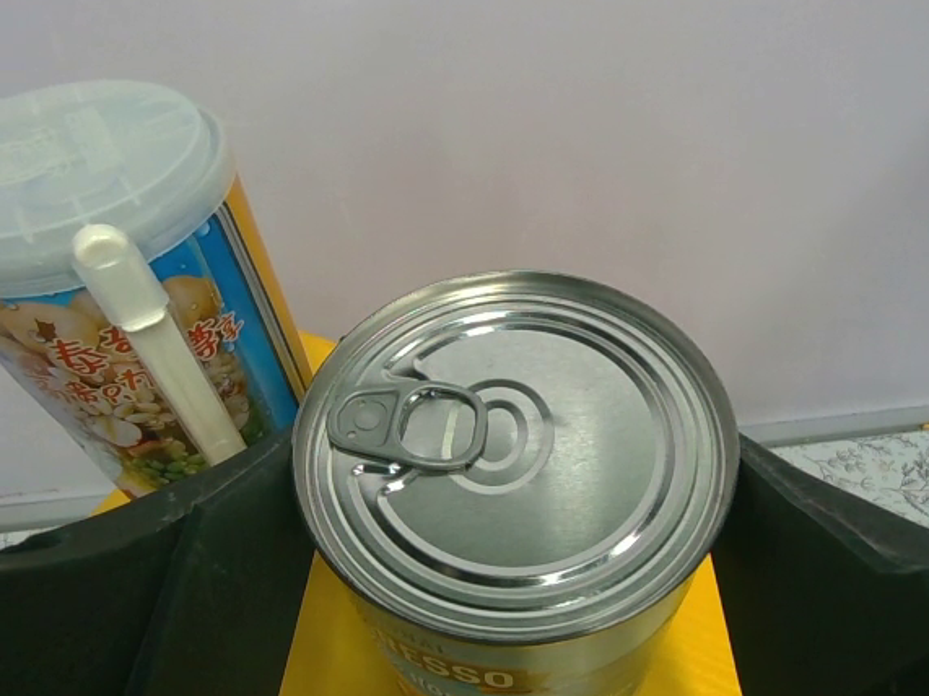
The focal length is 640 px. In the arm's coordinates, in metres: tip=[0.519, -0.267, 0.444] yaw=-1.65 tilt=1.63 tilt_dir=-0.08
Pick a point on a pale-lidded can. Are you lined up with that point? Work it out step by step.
Pale-lidded can: at (514, 444)
Going straight down, the gripper lands at: (507, 431)
Offset right in the image: about 0.001 m
Offset up in the image: about -0.016 m
Image right, in the arm's axes = (cos(yaw), sin(yaw)) = (cos(-1.65), sin(-1.65)) = (-0.079, -0.997)
Image up, in the arm's axes = (-sin(yaw), cos(yaw)) = (0.997, -0.079)
Move = offset right * image right + offset up * image up = 0.001 * (-0.079, -0.997) + (-0.016) * (0.997, -0.079) = (-0.016, 0.000) m
New position = tip + move = (0.519, -0.267) + (-0.016, 0.000) = (0.503, -0.267) m
Distance to move = sqrt((-0.016)^2 + 0.000^2) = 0.016 m
Lined up (within 0.02 m)? 0.016 < 0.02, so yes
